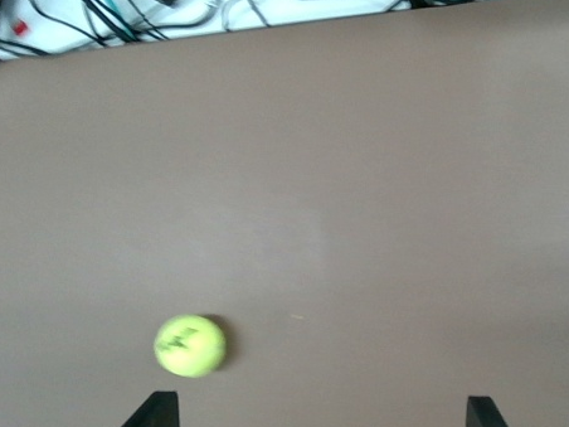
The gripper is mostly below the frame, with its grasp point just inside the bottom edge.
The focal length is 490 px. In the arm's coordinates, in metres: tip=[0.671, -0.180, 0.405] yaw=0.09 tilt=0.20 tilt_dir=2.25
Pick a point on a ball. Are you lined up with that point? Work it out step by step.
Ball: at (189, 345)
Where the gripper would land: (385, 317)
Offset right in the image ≈ -0.211 m
Offset up in the image ≈ -0.024 m
Image right, in the arm's axes = (cos(yaw), sin(yaw)) = (cos(0.09), sin(0.09)) = (0.996, 0.090)
Image up, in the arm's axes = (-sin(yaw), cos(yaw)) = (-0.090, 0.996)
Move = offset right × image right + offset up × image up = -0.211 × (0.996, 0.090) + (-0.024) × (-0.090, 0.996) = (-0.208, -0.043) m
Target = tip + move = (0.671, -0.180) + (-0.208, -0.043) = (0.463, -0.223) m
Length of the move = √((-0.208)² + (-0.043)²) = 0.212 m
Lined up (within 0.02 m)? 0.212 ≥ 0.02, so no
